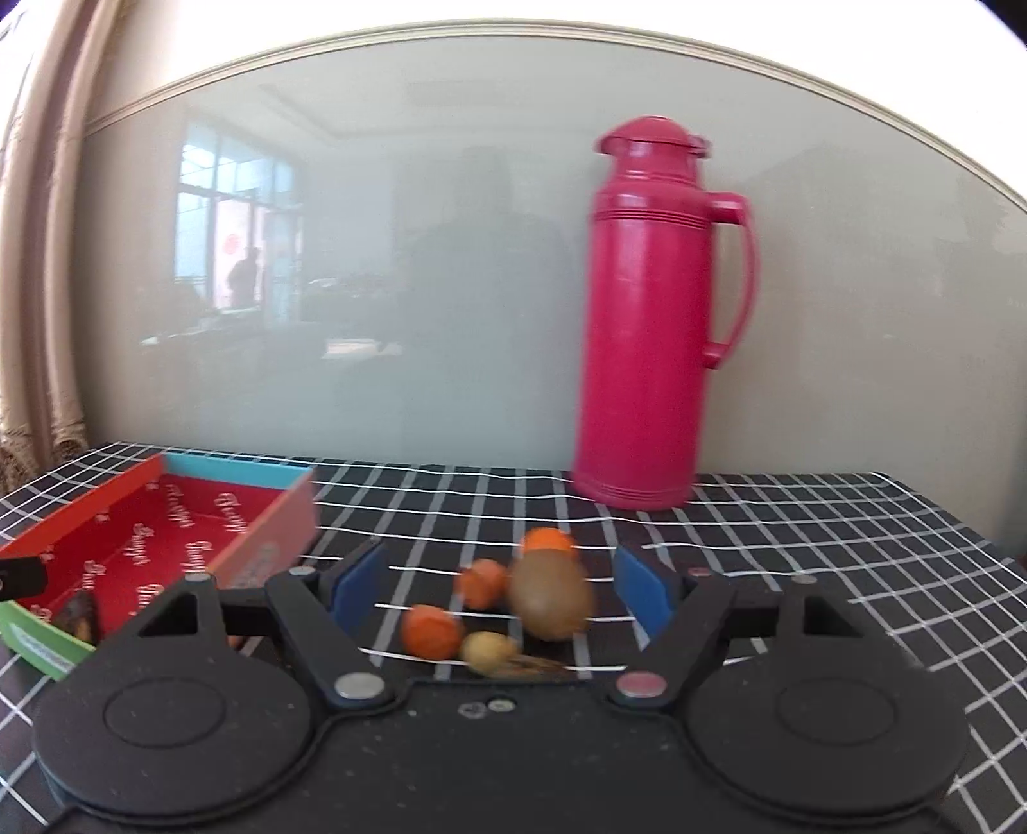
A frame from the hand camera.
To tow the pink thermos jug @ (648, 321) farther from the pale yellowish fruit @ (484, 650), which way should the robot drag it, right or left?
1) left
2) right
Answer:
2)
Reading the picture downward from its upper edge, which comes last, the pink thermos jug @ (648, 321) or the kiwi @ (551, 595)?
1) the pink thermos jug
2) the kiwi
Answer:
2)
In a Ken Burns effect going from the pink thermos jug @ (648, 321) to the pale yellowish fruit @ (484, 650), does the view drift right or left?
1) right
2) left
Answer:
2)
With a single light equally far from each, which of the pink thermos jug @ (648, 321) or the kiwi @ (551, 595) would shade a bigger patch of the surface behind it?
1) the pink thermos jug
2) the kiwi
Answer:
1)
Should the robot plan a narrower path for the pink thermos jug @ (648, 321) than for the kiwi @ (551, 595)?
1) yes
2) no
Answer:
2)
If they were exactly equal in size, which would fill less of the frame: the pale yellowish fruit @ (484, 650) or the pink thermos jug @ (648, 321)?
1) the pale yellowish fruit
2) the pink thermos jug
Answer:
2)
